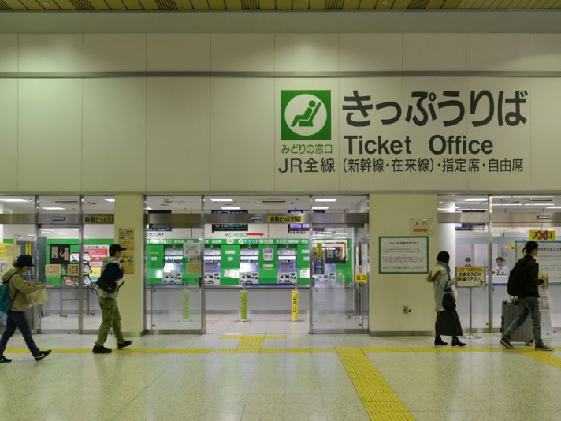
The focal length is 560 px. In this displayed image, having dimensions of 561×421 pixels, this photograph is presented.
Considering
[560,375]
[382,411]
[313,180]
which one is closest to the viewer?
[382,411]

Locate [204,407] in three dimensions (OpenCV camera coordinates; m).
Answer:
(-0.73, 1.89, 5.36)

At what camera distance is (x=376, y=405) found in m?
5.35

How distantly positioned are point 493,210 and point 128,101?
6.76 meters

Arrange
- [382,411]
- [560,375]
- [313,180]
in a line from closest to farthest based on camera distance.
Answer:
[382,411] → [560,375] → [313,180]

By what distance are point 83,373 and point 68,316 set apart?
3.95 m

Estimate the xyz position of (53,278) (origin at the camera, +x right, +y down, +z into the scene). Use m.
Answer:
(-4.17, 1.25, 10.30)

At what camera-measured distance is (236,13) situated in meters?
9.70

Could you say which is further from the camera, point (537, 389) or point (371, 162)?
point (371, 162)

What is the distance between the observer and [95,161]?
9.71m

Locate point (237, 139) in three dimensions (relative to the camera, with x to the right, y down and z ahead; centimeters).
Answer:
(-75, -124, 970)

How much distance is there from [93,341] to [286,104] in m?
5.16

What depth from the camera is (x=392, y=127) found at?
9.71 m

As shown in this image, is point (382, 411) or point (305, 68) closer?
point (382, 411)

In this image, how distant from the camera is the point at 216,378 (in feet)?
21.6

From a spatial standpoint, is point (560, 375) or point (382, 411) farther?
point (560, 375)

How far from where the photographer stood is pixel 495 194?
9840 millimetres

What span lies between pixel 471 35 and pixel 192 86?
497cm

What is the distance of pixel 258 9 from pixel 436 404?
281 inches

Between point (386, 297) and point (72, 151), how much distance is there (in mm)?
6012

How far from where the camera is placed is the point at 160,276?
33.0 feet

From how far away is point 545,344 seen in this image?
27.4 ft

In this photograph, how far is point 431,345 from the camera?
8.76 m
